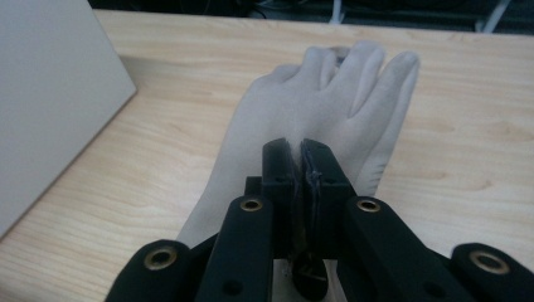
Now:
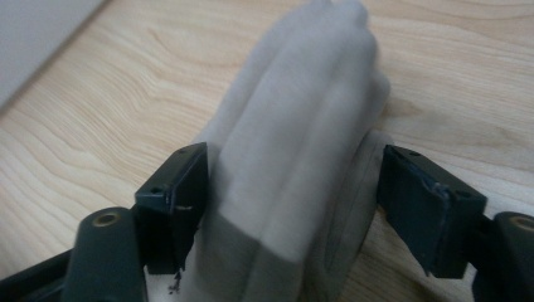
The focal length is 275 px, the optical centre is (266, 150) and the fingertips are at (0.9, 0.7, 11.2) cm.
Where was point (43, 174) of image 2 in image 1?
[113, 227]
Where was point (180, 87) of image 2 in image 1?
[211, 158]
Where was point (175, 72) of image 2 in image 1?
[203, 150]
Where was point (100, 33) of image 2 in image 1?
[126, 127]
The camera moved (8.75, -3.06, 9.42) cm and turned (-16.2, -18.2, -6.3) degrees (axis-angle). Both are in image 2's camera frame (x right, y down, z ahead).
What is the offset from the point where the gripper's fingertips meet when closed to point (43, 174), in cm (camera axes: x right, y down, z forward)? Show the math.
In image 1: (113, 227)
Lens distortion: small
With the camera's turn undone = (113, 227) rotated by (16.2, 18.2, 6.3) degrees = (214, 133)
Shift in x = 214 - 43 = 171 px
Pixels from centre = 214 - 266 = -52 px
Depth = (focal length · move right - pixels from centre · move ahead) / shift = (275 · 8.75 - (-52) · 9.42) / 171 = (2406.25 - (-489.84)) / 171 = 2896.09 / 171 = 16.9 cm
Right of the camera ≈ -13.9 cm
Down from the camera ≈ 1.5 cm
From the fingertips = (right, down, depth) - fingertips = (-13.9, 1.5, 16.9) - (0.9, 0.7, 11.2) = (-14.8, 0.8, 5.7) cm
Would the fingertips close on that exact spot? no
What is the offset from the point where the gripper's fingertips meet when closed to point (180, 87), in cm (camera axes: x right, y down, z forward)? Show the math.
In image 1: (211, 158)
Lens distortion: small
With the camera's turn undone = (211, 158) rotated by (16.2, 18.2, 6.3) degrees = (303, 77)
Shift in x = 303 - 180 = 123 px
Pixels from centre = 303 - 266 = 37 px
Depth = (focal length · move right - pixels from centre · move ahead) / shift = (275 · 8.75 - 37 · 9.42) / 123 = (2406.25 - 348.54) / 123 = 2057.71 / 123 = 16.7 cm
Right of the camera = (x - centre x) · depth / focal length = (180 - 266) · 16.7 / 275 = -5.2 cm
Down from the camera = (y - centre y) · depth / focal length = (87 - 150) · 16.7 / 275 = -3.8 cm
From the fingertips = (right, down, depth) - fingertips = (-5.2, -3.8, 16.7) - (0.9, 0.7, 11.2) = (-6.1, -4.5, 5.5) cm
Would the fingertips close on that exact spot? no
